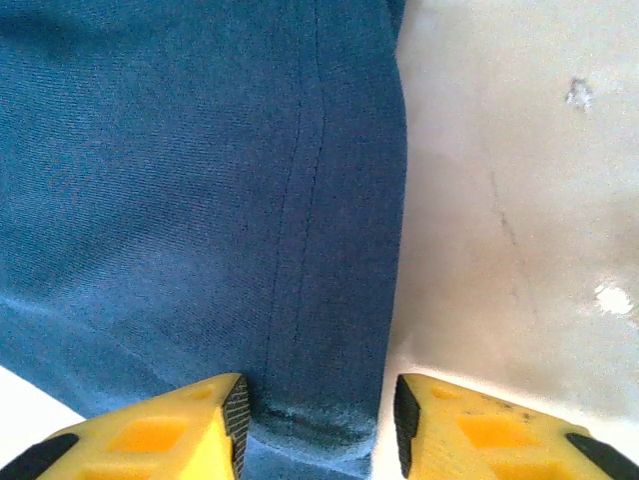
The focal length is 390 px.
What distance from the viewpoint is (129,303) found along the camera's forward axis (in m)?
0.11

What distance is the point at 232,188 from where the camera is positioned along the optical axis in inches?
3.74

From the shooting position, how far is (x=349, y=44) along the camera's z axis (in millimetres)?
80

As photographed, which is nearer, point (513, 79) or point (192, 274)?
point (513, 79)

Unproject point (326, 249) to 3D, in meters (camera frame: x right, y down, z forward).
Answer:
(0.002, 0.001, 0.093)

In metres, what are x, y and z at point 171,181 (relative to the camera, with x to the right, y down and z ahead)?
(-0.037, -0.016, 0.099)

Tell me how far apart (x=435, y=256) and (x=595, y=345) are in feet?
0.13

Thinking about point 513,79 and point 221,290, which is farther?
point 221,290

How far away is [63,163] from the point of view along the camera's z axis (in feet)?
0.35

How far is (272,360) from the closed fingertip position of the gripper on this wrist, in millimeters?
17

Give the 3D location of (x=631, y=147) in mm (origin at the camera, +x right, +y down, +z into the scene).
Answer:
(58, -18, 72)

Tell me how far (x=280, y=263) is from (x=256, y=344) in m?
0.02

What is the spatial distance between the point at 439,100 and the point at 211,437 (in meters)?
0.08

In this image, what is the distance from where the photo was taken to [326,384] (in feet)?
0.33

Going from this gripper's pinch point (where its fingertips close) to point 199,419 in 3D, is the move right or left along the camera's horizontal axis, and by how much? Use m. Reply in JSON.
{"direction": "left", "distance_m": 0.022}

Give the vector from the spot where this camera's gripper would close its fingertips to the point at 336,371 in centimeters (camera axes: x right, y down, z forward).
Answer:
(0.4, -0.3, 0.6)

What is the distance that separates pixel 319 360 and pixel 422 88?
0.222 feet

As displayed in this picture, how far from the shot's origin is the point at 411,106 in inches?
3.29

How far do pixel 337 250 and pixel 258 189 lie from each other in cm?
2.4

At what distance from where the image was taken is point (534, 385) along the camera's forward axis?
93 mm

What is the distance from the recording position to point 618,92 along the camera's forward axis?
7.0 cm

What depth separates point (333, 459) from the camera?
4.21 inches

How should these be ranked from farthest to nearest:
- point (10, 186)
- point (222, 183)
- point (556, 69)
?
1. point (10, 186)
2. point (222, 183)
3. point (556, 69)

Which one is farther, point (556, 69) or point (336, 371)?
point (336, 371)

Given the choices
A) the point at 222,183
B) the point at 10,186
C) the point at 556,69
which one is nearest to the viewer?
the point at 556,69

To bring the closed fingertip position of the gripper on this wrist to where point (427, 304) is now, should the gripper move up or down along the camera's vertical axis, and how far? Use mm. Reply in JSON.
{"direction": "up", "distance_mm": 21}
